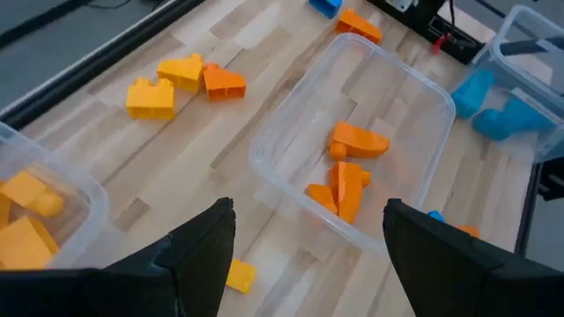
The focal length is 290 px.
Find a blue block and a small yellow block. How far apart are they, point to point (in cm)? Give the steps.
Blue block: at (469, 95), depth ≈ 54.5 cm
Small yellow block: at (241, 274), depth ≈ 35.1 cm
Gap across the image ≈ 48.8 cm
Depth gap = 54.5 - 35.1 = 19.4 cm
Total distance = √(gap across the image² + depth gap²) = √(48.8² + 19.4²) = 52.5 cm
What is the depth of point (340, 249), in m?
0.419
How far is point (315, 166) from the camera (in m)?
0.464
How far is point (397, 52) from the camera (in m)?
0.615
